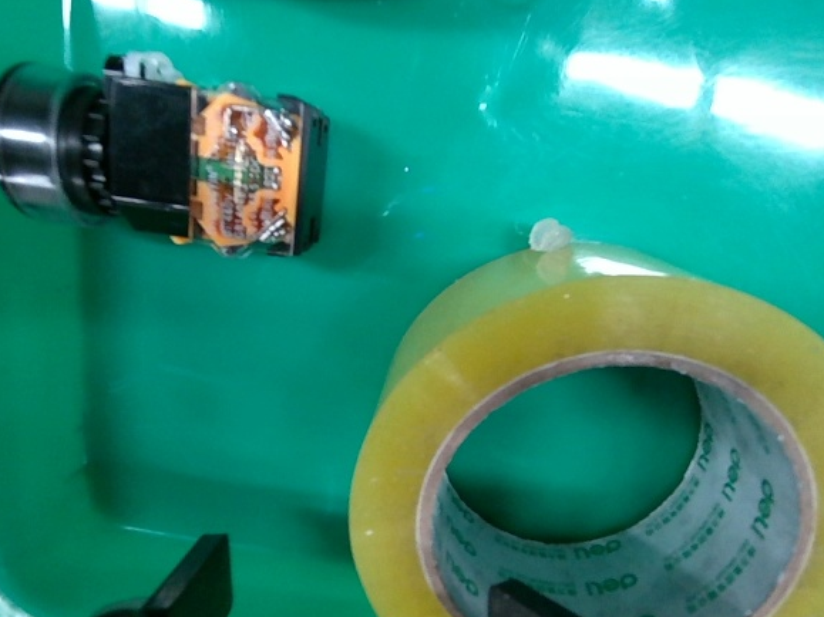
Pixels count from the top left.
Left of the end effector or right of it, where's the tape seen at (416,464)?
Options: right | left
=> right
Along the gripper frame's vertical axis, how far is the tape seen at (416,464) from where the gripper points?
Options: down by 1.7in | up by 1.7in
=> up by 1.7in
